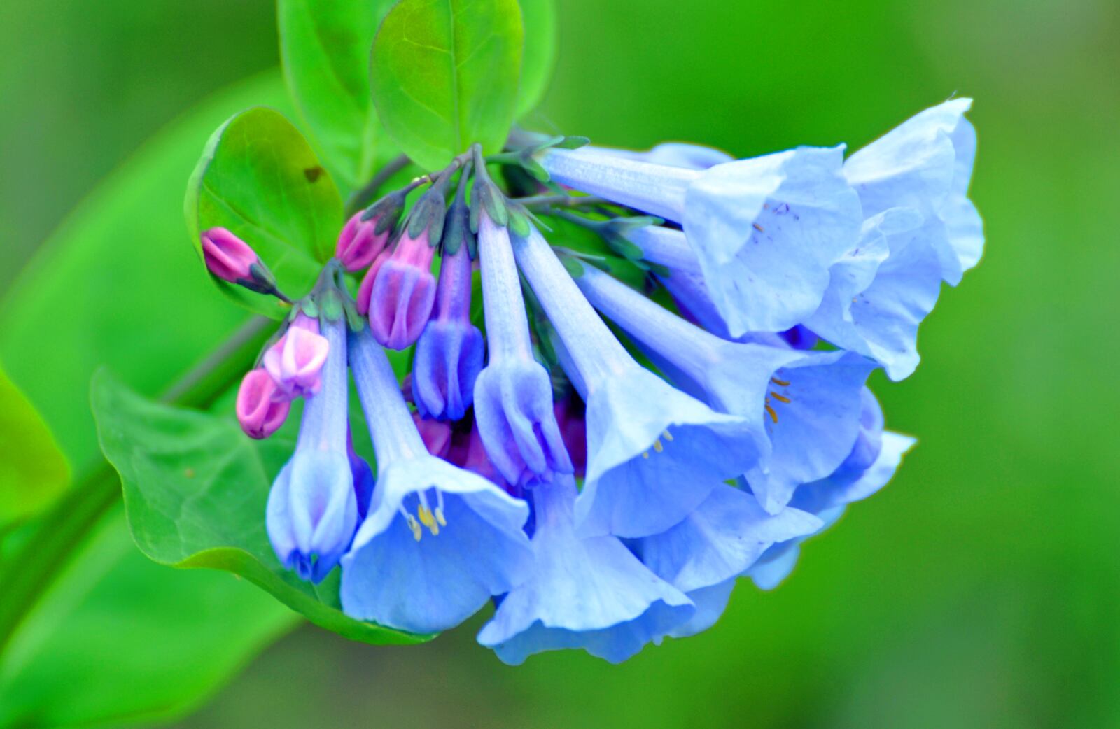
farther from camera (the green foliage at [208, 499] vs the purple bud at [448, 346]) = green foliage
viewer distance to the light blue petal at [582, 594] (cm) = 10.7
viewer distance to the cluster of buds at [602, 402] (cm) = 10.8
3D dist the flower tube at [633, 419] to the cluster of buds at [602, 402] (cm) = 0.4
